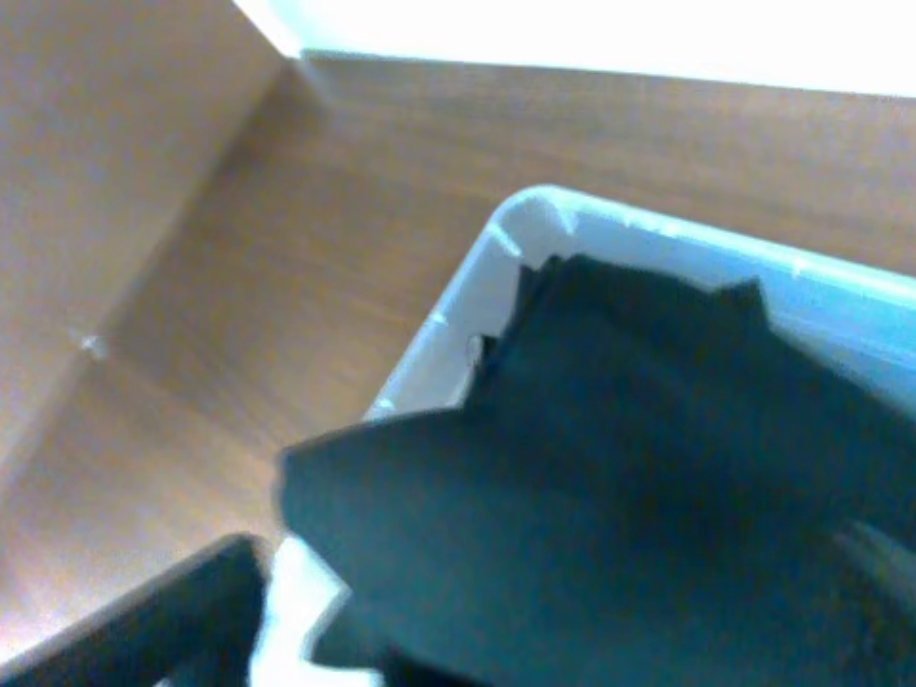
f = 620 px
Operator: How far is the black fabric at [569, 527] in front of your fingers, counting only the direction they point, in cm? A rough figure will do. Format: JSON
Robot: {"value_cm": 9}
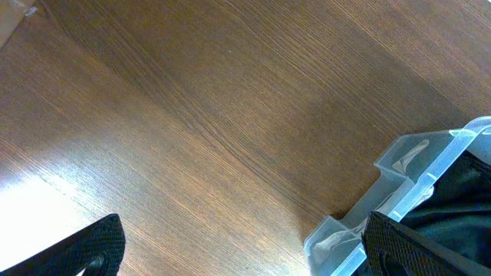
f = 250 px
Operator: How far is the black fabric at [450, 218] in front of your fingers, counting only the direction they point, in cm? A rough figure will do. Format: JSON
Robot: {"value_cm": 21}
